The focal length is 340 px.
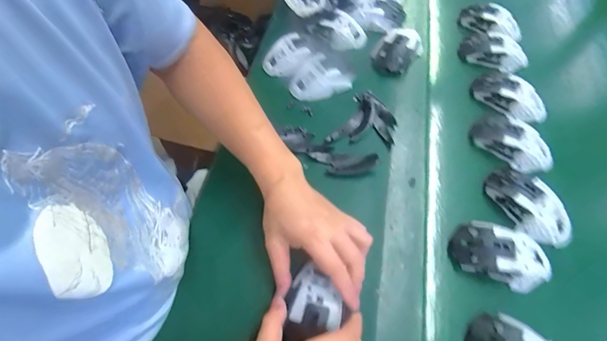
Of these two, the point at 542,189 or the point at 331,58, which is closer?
the point at 542,189

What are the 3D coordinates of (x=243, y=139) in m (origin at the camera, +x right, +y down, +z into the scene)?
(-0.072, -0.038, 0.411)

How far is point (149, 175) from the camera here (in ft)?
1.177

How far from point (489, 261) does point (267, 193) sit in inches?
10.63

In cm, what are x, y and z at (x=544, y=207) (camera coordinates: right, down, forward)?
(30.3, 4.6, 42.6)

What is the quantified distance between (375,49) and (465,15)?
0.221m

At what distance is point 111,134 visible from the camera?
0.282 metres

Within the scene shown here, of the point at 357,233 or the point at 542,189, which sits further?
the point at 542,189

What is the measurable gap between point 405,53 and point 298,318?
17.76 inches

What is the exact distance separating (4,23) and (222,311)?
320 millimetres

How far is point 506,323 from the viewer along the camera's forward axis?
0.365 meters

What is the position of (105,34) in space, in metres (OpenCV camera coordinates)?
(-0.165, -0.114, 0.284)

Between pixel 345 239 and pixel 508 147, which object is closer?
pixel 345 239

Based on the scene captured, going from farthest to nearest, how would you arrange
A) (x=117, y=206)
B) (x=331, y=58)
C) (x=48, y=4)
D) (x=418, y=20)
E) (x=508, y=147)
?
(x=418, y=20)
(x=331, y=58)
(x=508, y=147)
(x=117, y=206)
(x=48, y=4)

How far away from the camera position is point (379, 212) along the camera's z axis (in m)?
0.443

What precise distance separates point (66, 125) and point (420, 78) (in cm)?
54.2

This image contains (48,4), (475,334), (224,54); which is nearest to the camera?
(48,4)

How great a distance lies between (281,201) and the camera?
0.382m

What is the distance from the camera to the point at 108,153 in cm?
28.3

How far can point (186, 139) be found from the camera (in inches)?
29.11

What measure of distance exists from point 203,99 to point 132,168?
0.429 ft

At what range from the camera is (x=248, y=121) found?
1.327 ft

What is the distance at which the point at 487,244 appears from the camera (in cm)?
40.0
